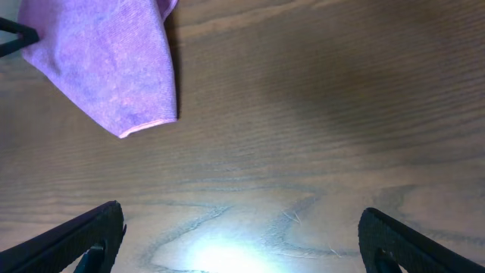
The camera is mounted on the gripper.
Question: For alignment with the purple cloth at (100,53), would you move the gripper left or right?
Answer: left

Question: Along the direction of approach, how far does the purple cloth lie ahead of the tips (millimetres)?
Answer: 229

Question: Wrist camera view: which way, up or down, to aim the gripper at the purple cloth?
Answer: up

